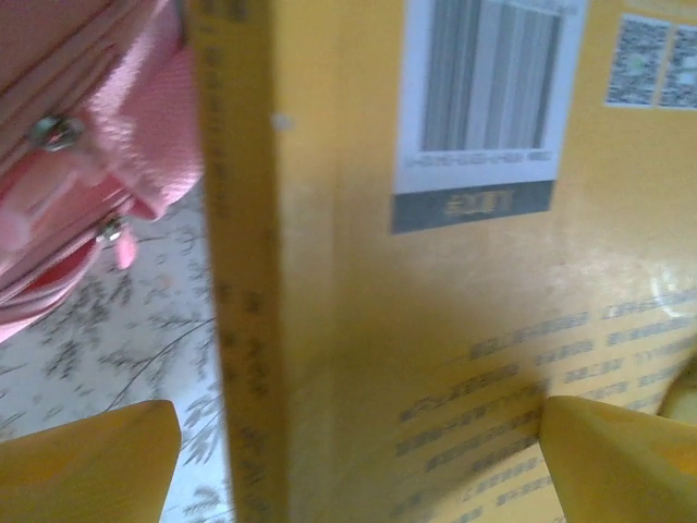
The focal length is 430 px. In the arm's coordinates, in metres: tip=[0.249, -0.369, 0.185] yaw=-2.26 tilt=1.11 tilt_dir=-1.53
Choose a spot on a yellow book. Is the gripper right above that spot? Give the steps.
Yellow book: at (509, 250)
Going straight down, the gripper lands at: (47, 384)
Error right in the image ≈ -0.006 m (measured parallel to the ground, though from here the point appears right of the landing spot)
Error up in the image ≈ 0.033 m
Image right, in the arm's axes = (cos(yaw), sin(yaw)) = (cos(-2.26), sin(-2.26)) = (-0.636, -0.772)
Image up, in the arm's axes = (-sin(yaw), cos(yaw)) = (0.772, -0.636)
Move = error right × image right + error up × image up = -0.006 × (-0.636, -0.772) + 0.033 × (0.772, -0.636) = (0.029, -0.016) m
Target = tip + move = (0.249, -0.369) + (0.029, -0.016) = (0.278, -0.385) m
Distance to move = √(0.029² + (-0.016)²) = 0.033 m
Lined up (within 0.02 m)? 0.033 ≥ 0.02, so no
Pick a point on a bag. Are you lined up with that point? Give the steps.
Bag: at (100, 151)
Going straight down, the gripper lands at: (47, 384)
Error right in the image ≈ -0.014 m (measured parallel to the ground, though from here the point appears right of the landing spot)
Error up in the image ≈ 0.088 m
Image right, in the arm's axes = (cos(yaw), sin(yaw)) = (cos(-2.26), sin(-2.26)) = (-0.636, -0.772)
Image up, in the arm's axes = (-sin(yaw), cos(yaw)) = (0.772, -0.636)
Move = error right × image right + error up × image up = -0.014 × (-0.636, -0.772) + 0.088 × (0.772, -0.636) = (0.077, -0.045) m
Target = tip + move = (0.249, -0.369) + (0.077, -0.045) = (0.326, -0.414) m
Distance to move = √(0.077² + (-0.045)²) = 0.089 m
Lined up (within 0.02 m)? 0.089 ≥ 0.02, so no
